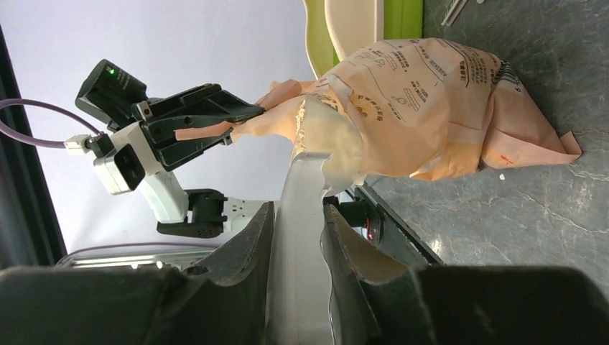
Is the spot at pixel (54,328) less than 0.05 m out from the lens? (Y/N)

Y

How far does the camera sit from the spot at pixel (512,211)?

Roughly 302 mm from the viewpoint.

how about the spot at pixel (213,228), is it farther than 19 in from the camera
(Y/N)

Y

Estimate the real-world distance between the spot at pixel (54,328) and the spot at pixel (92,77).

About 425 mm apart.

